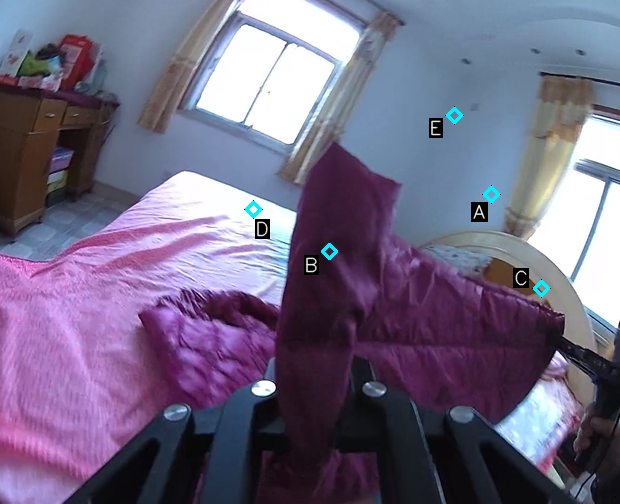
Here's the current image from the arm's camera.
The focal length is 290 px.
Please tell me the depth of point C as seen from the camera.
1.20 meters
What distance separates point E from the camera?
2.25 meters
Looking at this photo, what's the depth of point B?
0.08 meters
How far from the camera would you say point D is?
1.22 meters
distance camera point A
1.79 meters
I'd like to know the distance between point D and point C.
1.60 meters
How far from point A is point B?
2.23 meters
